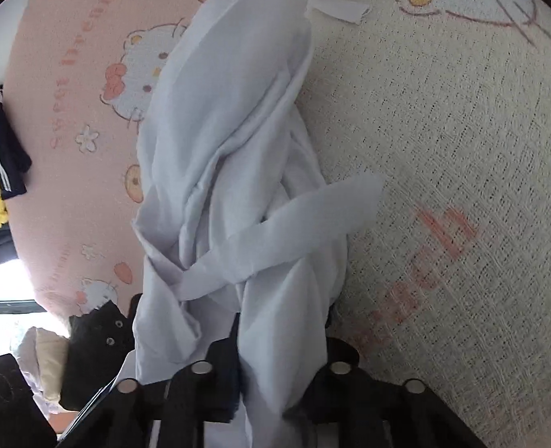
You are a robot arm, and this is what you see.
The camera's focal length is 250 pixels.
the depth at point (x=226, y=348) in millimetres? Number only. 89
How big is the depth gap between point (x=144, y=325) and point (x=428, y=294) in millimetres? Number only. 26
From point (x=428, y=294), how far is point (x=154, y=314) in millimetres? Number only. 125
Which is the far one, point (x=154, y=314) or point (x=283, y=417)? point (x=154, y=314)
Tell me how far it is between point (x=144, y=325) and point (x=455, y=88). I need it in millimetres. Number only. 177
